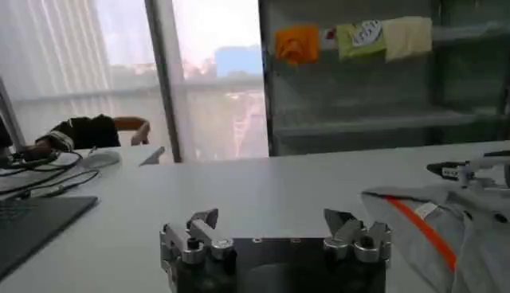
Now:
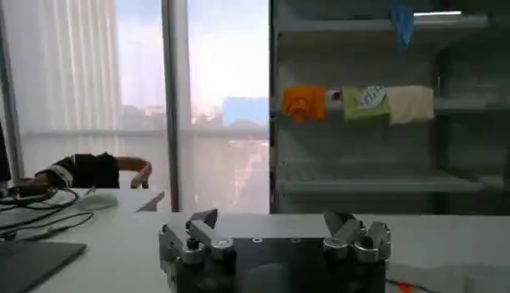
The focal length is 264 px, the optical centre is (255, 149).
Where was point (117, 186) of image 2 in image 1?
[118, 145]
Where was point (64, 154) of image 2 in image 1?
[59, 119]
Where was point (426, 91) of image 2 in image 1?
[424, 22]
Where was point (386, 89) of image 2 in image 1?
[382, 23]
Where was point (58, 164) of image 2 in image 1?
[56, 130]
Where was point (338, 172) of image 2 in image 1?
[334, 115]
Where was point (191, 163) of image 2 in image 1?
[188, 118]
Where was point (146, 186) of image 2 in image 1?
[146, 142]
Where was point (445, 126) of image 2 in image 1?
[444, 59]
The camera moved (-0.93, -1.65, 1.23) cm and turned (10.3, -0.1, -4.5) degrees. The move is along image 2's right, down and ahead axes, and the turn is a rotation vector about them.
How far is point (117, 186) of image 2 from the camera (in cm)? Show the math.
Same point in image 1: (118, 145)
Lens distortion: small
Without the rotation = (118, 145) rotated by (-10.3, 0.1, 4.5) degrees = (116, 182)
Shift in y = 182 - 186 = -4 px, too small to triangulate
Estimated depth ~ 168.7 cm
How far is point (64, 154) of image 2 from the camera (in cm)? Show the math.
Same point in image 1: (59, 119)
Lens distortion: small
Without the rotation = (59, 119) rotated by (-10.3, 0.1, 4.5) degrees = (63, 151)
Shift in y = 151 - 154 = -3 px, too small to triangulate
Estimated depth ~ 196.8 cm
